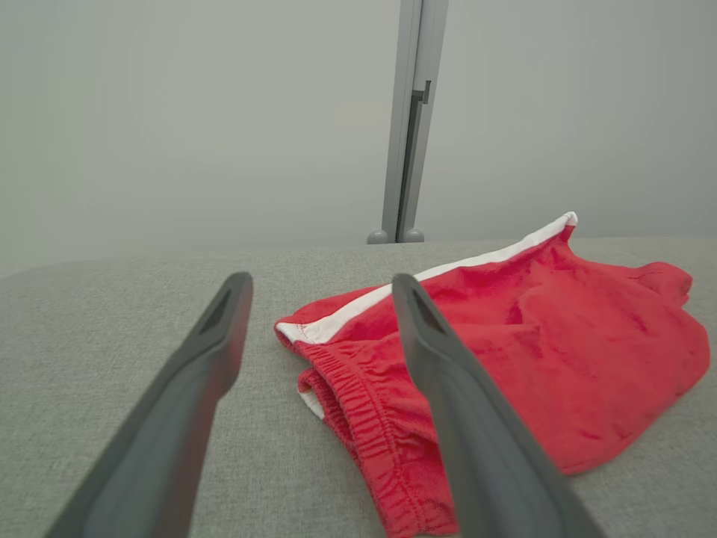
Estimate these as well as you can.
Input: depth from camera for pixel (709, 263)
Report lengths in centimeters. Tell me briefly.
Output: Pixel (709, 263) sits about 38.9 centimeters away.
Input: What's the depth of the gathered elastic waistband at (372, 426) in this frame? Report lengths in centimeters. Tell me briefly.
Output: It's about 16.6 centimeters away.
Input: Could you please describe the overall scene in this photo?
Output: A crumpled red garment with a white stripe lies on a grey, fabric-like surface. Two dark gripper fingers reach in from the bottom of the view. Behind the surface are pale grey panels with a vertical metal post between them.
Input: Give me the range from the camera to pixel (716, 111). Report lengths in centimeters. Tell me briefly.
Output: Close to 64.3 centimeters.
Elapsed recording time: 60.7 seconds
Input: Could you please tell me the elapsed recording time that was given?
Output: The elapsed recording time is 60.7 seconds.
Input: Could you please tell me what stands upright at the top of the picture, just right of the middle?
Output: It is a grey metal post or frame.
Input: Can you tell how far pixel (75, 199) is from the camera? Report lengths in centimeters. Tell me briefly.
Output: 59.0 centimeters, roughly.
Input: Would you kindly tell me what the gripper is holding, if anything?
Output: Nothing appears to be held.
